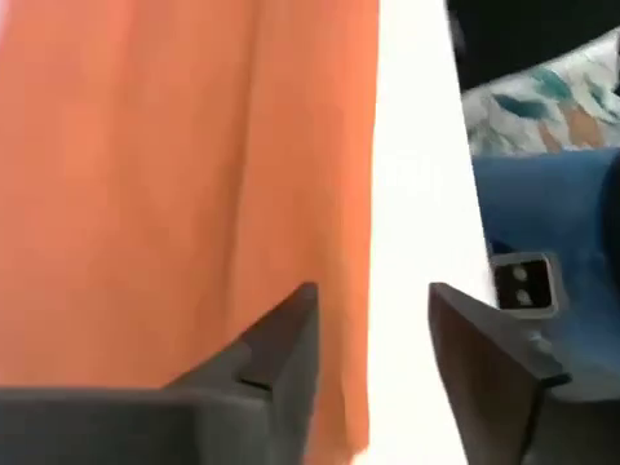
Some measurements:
How far does the orange cloth near (141, 181) lie from the point of view of this shot?
=> 152 millimeters.
how far the orange cloth near (141, 181) from pixel (408, 51)
=> 226 millimeters.
Which one is more in the foreground, pixel (408, 51) or pixel (164, 123)?
=> Pixel (164, 123).
